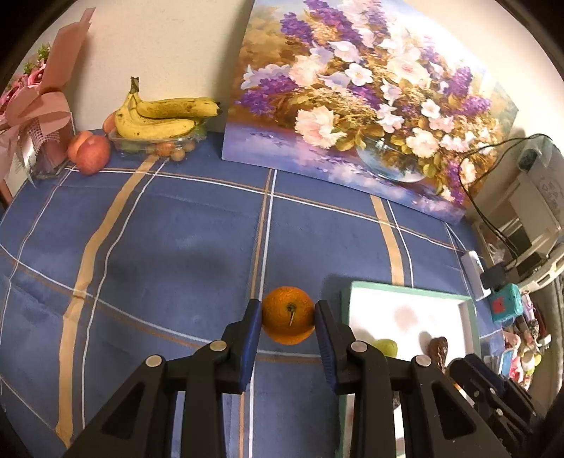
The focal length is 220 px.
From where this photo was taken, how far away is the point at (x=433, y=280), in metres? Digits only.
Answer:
0.321
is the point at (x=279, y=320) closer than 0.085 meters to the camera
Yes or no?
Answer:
No.
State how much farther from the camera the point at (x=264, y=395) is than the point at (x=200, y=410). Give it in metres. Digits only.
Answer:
0.141
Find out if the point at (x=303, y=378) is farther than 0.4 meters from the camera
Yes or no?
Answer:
No.
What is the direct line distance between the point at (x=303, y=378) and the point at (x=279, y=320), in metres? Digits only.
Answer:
0.135
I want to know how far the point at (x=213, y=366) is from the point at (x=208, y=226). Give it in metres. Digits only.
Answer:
0.232
